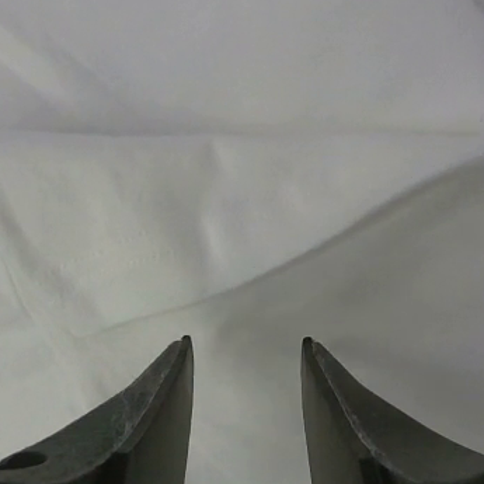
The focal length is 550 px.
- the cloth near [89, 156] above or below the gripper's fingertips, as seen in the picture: Above.
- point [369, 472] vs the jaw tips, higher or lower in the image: Lower.
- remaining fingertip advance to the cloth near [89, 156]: 54 mm.
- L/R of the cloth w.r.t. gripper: Left.
